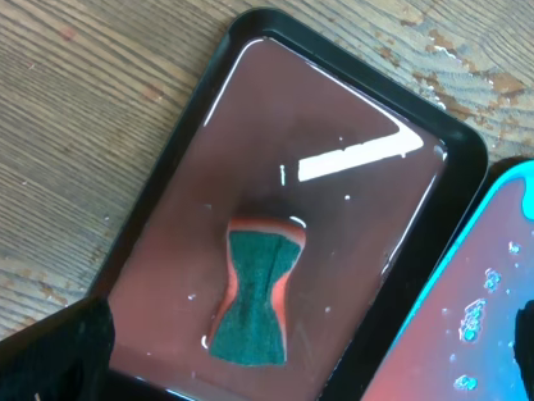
Query: In gripper-forward terms, how far away is the sponge at (267, 240) from the tips?
(A) 10.6 centimetres
(B) 14.9 centimetres
(C) 7.5 centimetres
(D) 21.1 centimetres
Result: (B) 14.9 centimetres
Query: Is the robot's tool lined up with the sponge at (267, 240), allowing 5 centimetres of error?
(A) No
(B) Yes
Result: (A) No
